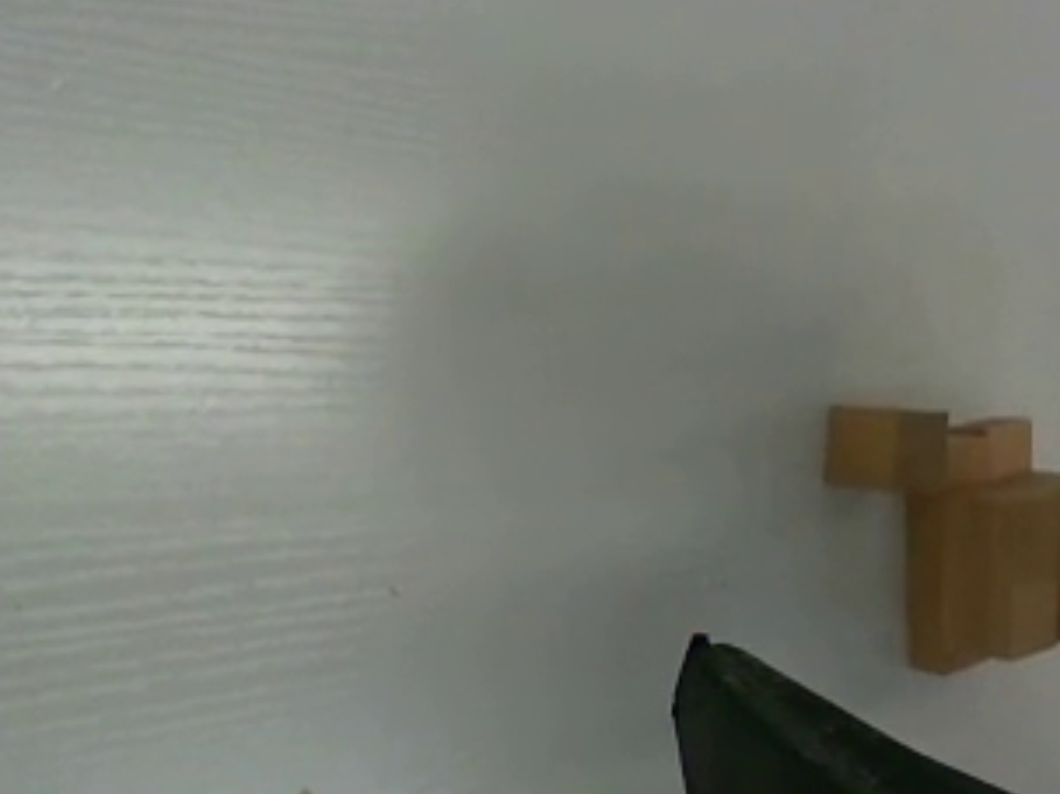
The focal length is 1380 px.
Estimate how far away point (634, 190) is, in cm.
36.3
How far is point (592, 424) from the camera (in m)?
0.363
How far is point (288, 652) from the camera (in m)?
0.322
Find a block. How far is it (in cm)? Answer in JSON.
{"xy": [879, 449], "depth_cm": 40.0}
